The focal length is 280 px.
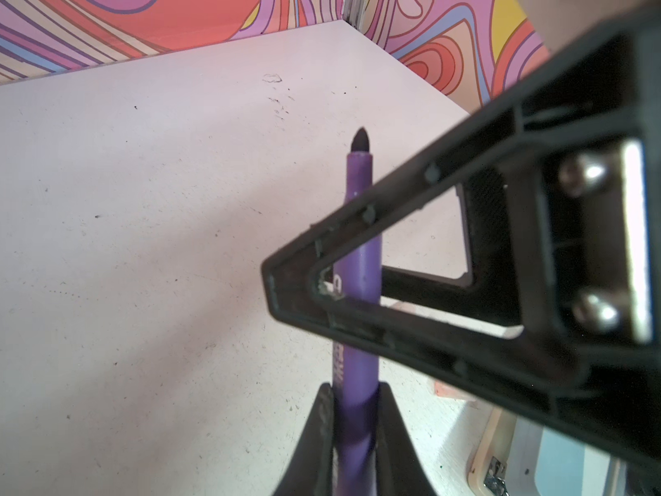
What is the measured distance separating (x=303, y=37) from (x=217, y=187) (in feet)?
1.252

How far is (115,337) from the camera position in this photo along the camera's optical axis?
0.234 metres

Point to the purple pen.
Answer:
(360, 172)

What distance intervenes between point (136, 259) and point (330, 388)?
9.96 inches

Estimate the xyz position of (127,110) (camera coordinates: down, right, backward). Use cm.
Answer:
(-15.8, -24.7, -36.0)

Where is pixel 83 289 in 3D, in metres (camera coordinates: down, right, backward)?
(0.032, -0.204, -0.249)

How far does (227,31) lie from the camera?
502mm

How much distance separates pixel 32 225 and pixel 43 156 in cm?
8.5

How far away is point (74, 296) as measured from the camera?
24.5 cm

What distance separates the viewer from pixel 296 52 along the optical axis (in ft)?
1.629

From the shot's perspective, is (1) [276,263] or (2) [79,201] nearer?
(1) [276,263]

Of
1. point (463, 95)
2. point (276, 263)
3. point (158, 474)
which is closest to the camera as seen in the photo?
point (276, 263)

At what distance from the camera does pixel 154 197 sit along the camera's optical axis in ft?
0.996

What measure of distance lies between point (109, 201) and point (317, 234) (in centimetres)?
31.6

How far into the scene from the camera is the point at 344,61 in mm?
512

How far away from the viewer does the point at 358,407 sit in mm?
81

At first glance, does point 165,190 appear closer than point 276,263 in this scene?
No

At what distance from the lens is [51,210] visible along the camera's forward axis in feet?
0.919
